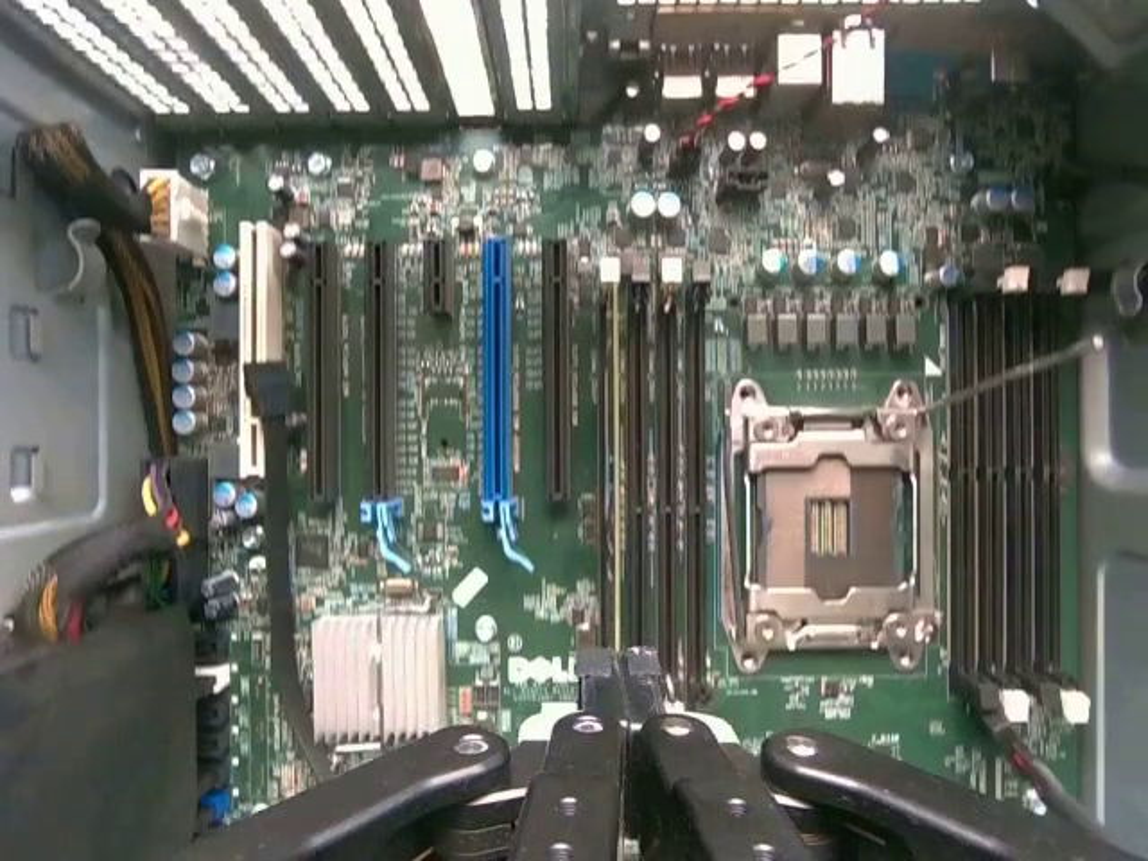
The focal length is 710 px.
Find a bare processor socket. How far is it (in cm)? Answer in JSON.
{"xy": [829, 521], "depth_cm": 24.8}
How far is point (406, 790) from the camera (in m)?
0.089
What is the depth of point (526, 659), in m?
0.250
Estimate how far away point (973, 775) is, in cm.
25.0
